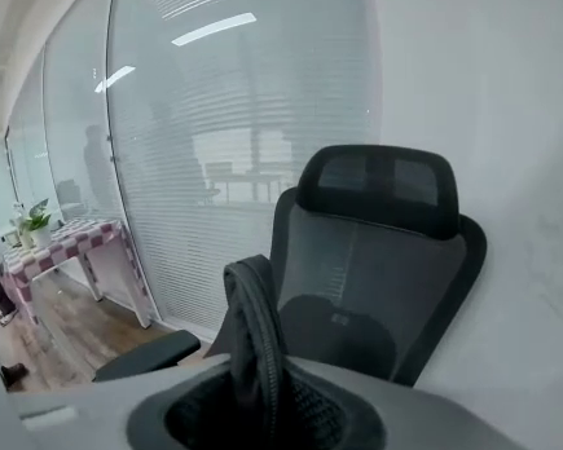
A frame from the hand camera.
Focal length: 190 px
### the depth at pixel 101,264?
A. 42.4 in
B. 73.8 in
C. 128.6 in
A

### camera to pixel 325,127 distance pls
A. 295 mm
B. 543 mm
B

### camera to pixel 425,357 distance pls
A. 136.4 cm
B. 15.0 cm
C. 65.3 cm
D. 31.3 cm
D

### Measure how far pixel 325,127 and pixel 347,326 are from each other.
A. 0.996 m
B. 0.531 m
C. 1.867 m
B

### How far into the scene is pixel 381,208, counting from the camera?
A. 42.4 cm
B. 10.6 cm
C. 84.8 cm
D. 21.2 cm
A

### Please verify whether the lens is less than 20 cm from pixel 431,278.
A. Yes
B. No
B

